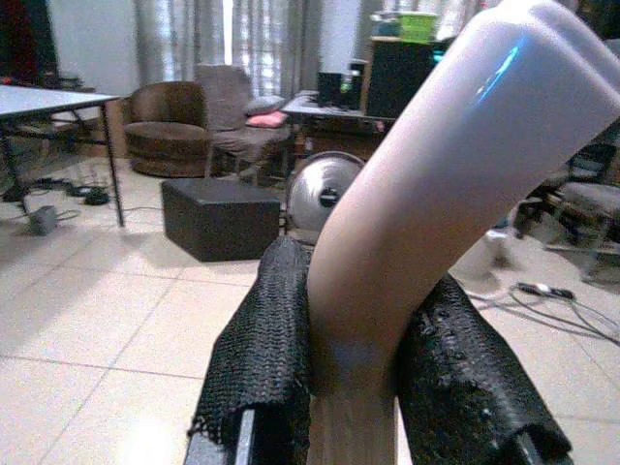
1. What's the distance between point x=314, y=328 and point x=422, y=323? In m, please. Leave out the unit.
0.019
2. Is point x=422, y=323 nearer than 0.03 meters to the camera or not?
no
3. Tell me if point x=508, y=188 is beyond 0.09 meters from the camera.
no
